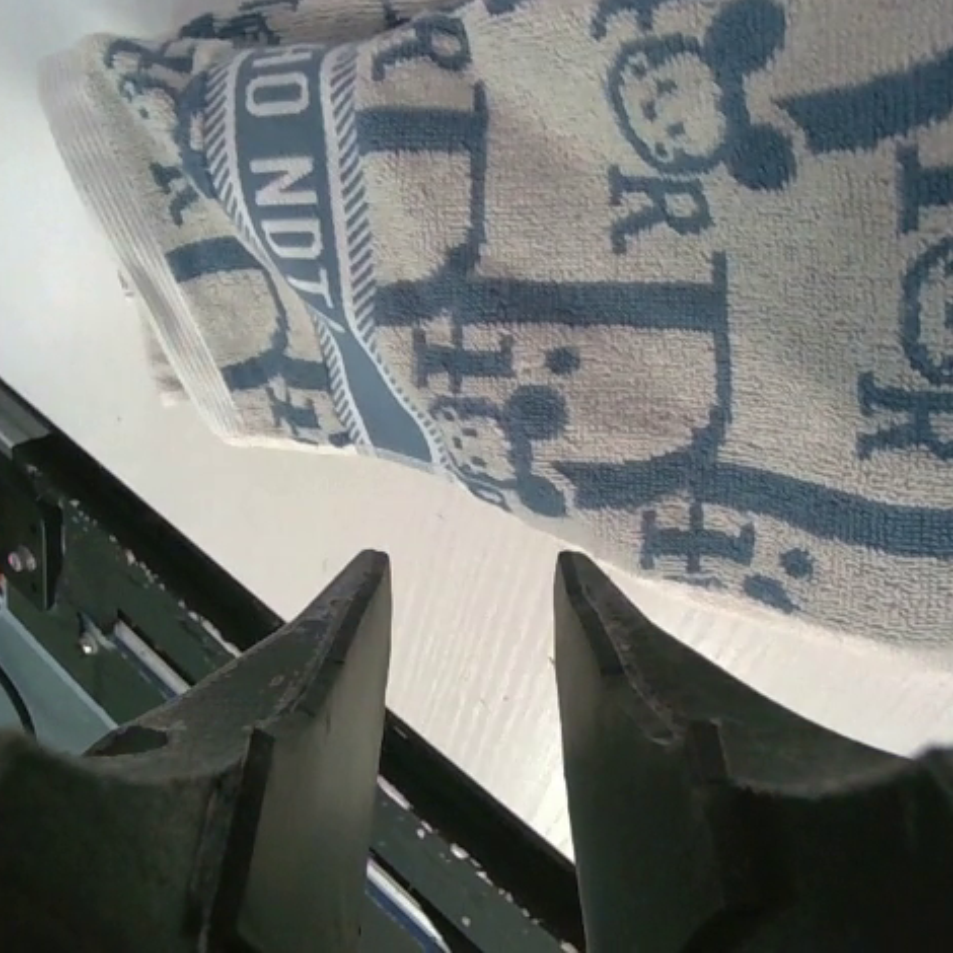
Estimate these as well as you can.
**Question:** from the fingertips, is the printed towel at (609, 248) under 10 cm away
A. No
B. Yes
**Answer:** B.

